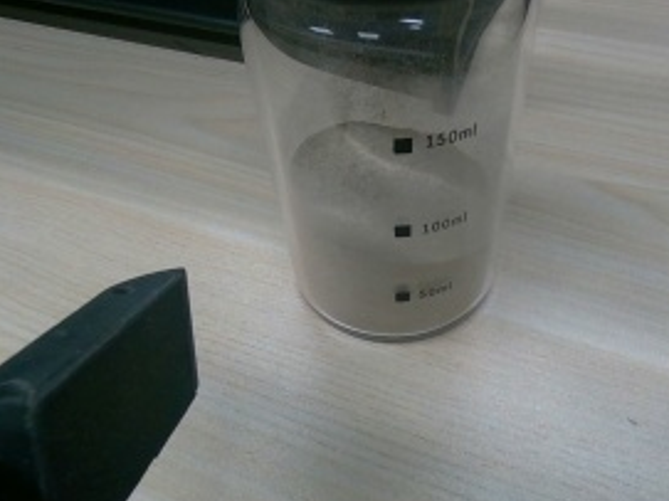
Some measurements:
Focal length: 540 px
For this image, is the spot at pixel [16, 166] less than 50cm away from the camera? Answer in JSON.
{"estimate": true}
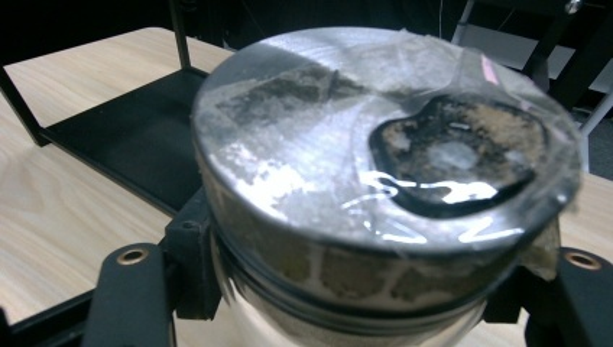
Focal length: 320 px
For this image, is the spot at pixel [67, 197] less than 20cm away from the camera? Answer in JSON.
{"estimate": false}
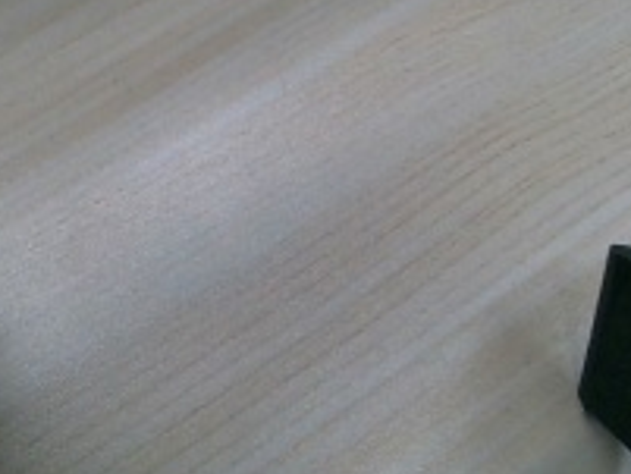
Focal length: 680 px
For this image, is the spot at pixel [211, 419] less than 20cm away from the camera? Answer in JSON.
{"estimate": true}
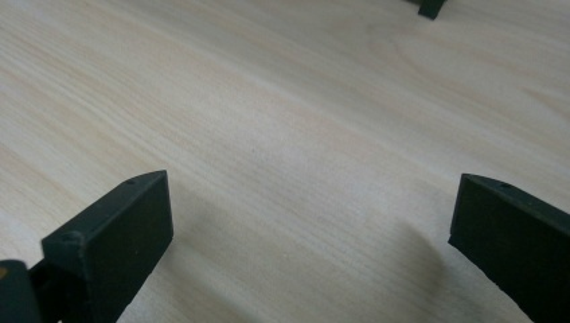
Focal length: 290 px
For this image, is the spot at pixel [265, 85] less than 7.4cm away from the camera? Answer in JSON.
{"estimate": false}
